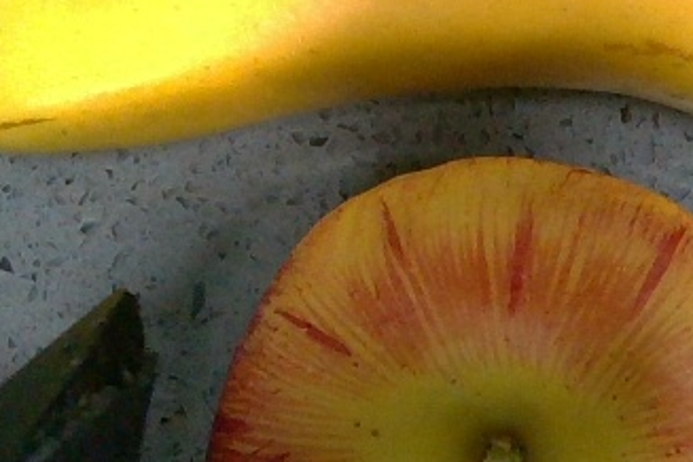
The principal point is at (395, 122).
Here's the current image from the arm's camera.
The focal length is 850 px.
<question>Estimate the position of the apple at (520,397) with respect to the gripper's fingertips: three numbers x, y, z in cm, camera axes x right, y down, z forward.</question>
<answer>(0.3, 0.4, -2.3)</answer>
